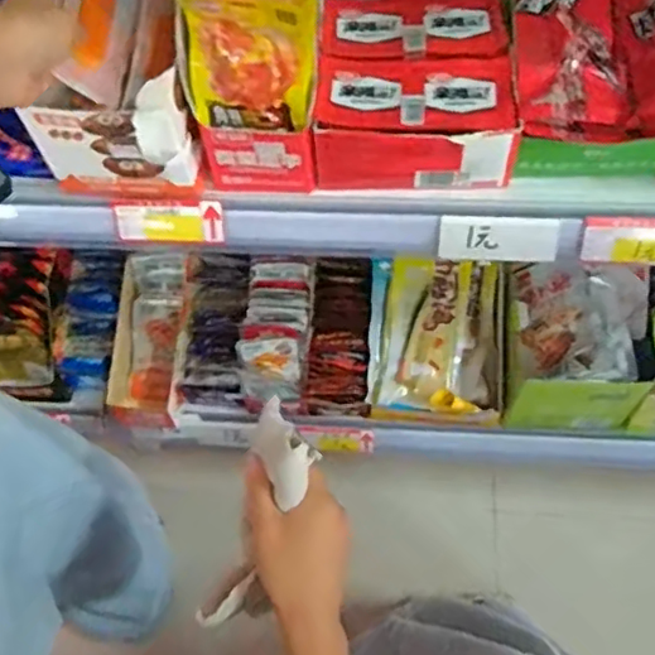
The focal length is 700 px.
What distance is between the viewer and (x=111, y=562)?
2.392 ft

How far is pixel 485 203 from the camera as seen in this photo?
1.759 ft

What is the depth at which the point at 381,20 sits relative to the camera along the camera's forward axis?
0.556 metres

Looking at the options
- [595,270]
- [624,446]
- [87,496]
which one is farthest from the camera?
[624,446]

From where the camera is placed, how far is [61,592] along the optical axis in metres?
0.736

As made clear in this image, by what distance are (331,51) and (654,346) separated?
0.427m

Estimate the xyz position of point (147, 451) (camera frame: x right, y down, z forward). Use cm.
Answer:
(-25.2, 17.3, 99.0)

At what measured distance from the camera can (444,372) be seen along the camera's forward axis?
2.504 feet

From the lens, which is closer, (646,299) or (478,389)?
(646,299)

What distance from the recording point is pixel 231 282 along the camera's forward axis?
32.70 inches

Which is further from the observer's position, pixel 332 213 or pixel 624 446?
pixel 624 446

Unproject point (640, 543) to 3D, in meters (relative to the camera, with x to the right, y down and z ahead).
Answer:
(0.543, 0.374, 1.214)

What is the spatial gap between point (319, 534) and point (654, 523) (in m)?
0.944

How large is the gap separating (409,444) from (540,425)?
0.155m

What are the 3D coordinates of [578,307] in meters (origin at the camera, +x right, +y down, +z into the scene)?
(0.259, -0.021, 0.720)

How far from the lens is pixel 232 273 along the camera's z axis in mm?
832

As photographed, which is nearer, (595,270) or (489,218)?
(489,218)

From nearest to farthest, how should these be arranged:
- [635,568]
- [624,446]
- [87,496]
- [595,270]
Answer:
[87,496] < [595,270] < [624,446] < [635,568]

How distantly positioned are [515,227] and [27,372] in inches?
23.42

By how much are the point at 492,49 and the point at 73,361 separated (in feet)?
1.861

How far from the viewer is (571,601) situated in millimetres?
1269

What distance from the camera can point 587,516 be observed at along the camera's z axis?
1311mm

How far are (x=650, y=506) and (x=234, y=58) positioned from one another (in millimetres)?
1099
